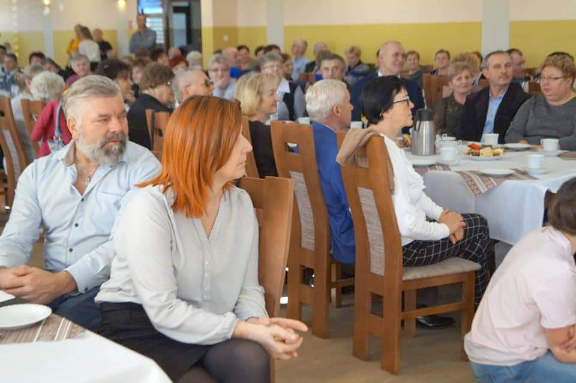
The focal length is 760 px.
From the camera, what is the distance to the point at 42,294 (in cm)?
219

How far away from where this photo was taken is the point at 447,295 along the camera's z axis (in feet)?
13.1

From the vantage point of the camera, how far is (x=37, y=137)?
486 cm

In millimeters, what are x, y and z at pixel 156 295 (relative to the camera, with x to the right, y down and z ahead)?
(-321, 256, 1867)

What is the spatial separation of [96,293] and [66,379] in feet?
3.66

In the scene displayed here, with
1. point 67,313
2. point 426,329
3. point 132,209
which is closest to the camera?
point 132,209

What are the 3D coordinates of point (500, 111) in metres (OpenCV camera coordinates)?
(1.39, -0.53, 4.98)

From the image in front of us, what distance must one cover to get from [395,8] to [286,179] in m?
9.71

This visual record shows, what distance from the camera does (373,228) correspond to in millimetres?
3041

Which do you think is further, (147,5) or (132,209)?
(147,5)

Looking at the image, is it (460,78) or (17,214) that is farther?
(460,78)

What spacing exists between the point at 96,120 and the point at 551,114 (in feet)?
9.54

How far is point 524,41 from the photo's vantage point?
9859 mm

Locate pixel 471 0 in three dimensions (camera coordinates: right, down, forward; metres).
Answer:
(2.48, -2.58, 10.30)

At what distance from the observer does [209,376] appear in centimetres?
190

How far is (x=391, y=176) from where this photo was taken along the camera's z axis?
9.46 ft

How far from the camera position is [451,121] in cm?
527

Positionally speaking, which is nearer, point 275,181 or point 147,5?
point 275,181

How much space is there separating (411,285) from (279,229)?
1.07m

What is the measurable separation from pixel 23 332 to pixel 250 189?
2.83 feet

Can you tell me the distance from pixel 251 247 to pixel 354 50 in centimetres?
897

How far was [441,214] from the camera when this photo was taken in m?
3.20

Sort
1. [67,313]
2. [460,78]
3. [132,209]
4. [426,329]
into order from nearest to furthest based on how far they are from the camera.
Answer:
[132,209]
[67,313]
[426,329]
[460,78]
